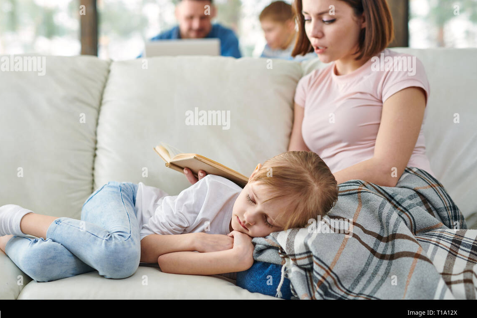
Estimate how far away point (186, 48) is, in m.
2.012
